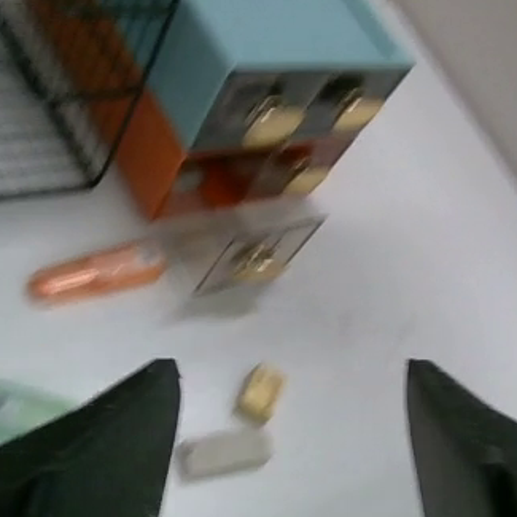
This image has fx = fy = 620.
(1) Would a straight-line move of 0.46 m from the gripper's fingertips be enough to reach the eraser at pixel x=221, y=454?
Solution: yes
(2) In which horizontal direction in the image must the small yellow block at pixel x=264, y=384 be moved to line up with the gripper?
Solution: right
